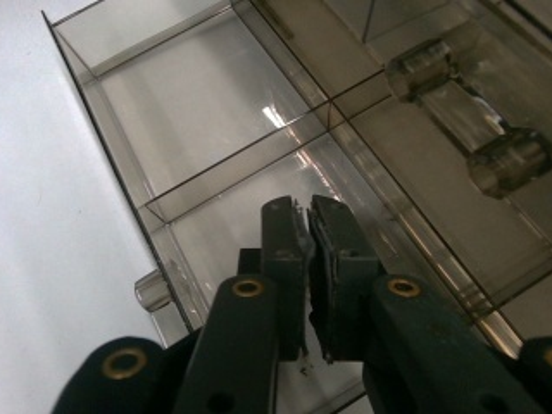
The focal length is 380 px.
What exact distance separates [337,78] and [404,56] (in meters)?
0.07

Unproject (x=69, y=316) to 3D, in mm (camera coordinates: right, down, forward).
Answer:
(-65, 35, 117)

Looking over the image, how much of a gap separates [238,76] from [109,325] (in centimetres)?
9.9

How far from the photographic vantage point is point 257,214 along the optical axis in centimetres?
12.3

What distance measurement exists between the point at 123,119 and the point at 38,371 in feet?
0.29

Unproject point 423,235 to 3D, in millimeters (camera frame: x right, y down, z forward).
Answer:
(46, 9, 117)

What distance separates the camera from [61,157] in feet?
0.46

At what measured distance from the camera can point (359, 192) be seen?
0.12 m

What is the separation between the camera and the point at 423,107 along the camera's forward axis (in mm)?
77

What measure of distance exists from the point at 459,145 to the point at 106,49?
145 mm

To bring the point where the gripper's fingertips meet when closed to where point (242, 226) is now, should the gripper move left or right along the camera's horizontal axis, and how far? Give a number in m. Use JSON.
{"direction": "left", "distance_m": 0.018}

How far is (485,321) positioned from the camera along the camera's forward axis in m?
0.11

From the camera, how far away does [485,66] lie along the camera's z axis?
67mm

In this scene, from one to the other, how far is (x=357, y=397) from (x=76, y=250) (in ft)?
0.33

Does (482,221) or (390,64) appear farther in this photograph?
(482,221)

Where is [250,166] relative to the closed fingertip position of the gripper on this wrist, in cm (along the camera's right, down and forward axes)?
(-1.6, -2.0, 1.5)

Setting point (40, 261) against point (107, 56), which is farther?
point (107, 56)

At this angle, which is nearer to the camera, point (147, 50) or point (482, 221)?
point (482, 221)

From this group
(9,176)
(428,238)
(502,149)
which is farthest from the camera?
(9,176)

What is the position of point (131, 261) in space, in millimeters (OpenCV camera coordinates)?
(-47, 18, 122)

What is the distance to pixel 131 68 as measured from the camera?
5.88 inches

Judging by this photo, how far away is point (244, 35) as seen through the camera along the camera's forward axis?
0.498 ft

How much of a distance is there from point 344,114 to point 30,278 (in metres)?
0.12

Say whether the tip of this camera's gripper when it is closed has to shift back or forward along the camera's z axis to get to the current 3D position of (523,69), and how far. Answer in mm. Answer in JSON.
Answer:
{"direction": "back", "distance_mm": 52}

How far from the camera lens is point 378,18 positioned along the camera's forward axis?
0.09 m

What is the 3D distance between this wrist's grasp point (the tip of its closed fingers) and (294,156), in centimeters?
2.9

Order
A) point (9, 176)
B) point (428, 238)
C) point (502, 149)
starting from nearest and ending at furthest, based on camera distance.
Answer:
1. point (502, 149)
2. point (428, 238)
3. point (9, 176)
